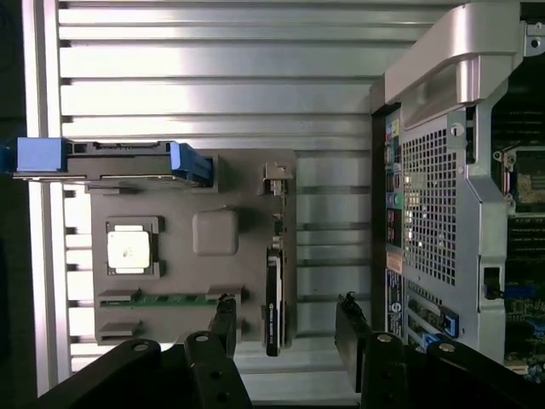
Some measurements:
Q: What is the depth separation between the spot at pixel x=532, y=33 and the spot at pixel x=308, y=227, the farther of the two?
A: 16.9 centimeters
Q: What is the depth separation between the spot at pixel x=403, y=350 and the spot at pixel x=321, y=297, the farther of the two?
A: 27.3 centimeters
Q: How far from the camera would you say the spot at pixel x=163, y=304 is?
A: 33.3 centimeters
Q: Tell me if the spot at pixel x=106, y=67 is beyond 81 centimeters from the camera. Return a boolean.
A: False
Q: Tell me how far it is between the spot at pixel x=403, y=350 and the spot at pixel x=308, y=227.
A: 27.2 centimeters
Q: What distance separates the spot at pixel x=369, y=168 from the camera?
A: 36.5 centimeters
